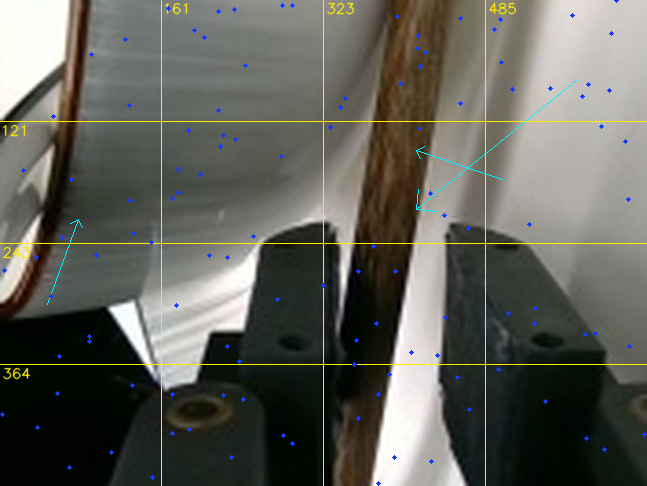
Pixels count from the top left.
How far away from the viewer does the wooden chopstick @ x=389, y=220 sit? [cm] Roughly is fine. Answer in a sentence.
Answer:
In this image, the depth of the wooden chopstick @ x=389, y=220 is roughly 9 centimeters.
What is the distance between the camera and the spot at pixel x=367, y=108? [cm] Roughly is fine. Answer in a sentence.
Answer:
The range from the camera to the spot at pixel x=367, y=108 is 10 centimeters.
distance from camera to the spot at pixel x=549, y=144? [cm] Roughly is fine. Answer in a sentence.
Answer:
From the viewpoint of this photo, the spot at pixel x=549, y=144 is 11 centimeters away.
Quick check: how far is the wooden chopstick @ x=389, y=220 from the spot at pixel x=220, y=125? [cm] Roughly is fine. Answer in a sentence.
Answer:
The spot at pixel x=220, y=125 lies at a distance from the wooden chopstick @ x=389, y=220 of about 2 centimeters.
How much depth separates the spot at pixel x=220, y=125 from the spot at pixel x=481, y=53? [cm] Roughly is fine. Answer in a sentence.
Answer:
Behind the spot at pixel x=220, y=125, at a greater camera distance, sits the spot at pixel x=481, y=53, by 4 centimeters.
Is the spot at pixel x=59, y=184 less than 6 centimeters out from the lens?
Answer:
no
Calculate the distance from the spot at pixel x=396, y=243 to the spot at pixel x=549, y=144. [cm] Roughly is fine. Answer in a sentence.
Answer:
The distance separating the spot at pixel x=396, y=243 and the spot at pixel x=549, y=144 is roughly 3 centimeters.
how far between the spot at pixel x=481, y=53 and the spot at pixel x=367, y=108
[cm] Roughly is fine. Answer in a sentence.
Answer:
The spot at pixel x=481, y=53 and the spot at pixel x=367, y=108 sit about 3 centimeters from each other.
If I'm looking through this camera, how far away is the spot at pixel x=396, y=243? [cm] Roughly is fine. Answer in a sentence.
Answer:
The z-distance from the camera to the spot at pixel x=396, y=243 is 9 centimeters.
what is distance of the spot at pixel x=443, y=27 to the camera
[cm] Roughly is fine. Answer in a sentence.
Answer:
By my estimate, the spot at pixel x=443, y=27 is 9 centimeters from the camera.
